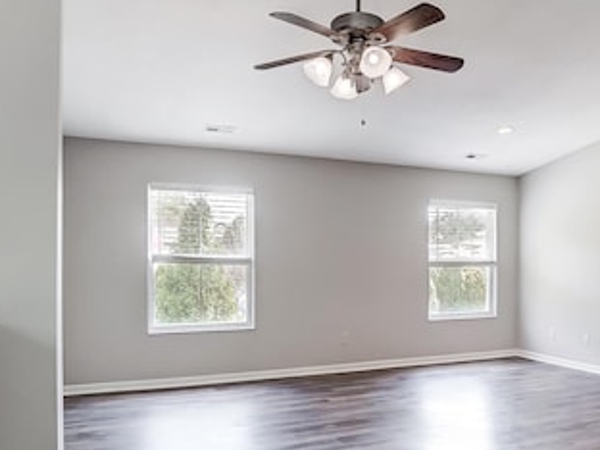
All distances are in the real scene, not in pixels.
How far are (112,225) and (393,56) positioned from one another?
362cm

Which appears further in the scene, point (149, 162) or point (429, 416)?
point (149, 162)

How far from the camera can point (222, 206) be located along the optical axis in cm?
587

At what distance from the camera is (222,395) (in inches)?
201

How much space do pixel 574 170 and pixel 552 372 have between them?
7.97 feet

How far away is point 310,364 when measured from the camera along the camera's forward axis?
601 centimetres

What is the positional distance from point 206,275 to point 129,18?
2.89 m

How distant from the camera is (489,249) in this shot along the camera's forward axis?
6.98m

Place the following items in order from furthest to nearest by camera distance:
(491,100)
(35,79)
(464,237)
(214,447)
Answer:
1. (464,237)
2. (491,100)
3. (214,447)
4. (35,79)

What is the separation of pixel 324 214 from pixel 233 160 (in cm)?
117

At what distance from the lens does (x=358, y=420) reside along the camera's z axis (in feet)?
13.7

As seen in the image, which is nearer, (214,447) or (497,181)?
(214,447)

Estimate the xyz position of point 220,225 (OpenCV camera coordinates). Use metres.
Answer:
(-0.82, 0.03, 5.84)

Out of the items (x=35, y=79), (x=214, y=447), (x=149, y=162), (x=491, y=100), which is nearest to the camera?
(x=35, y=79)

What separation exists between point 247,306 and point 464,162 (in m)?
3.19

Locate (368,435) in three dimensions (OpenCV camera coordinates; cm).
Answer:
(51, 156, 378)

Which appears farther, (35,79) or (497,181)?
(497,181)

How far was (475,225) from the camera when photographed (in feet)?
22.8

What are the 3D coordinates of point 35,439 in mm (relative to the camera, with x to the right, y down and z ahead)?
(-1017, 843, 2132)

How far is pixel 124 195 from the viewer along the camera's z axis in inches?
216

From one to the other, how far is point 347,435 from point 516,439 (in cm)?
123

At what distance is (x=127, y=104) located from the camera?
4690 millimetres

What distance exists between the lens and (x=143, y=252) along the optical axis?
551 centimetres
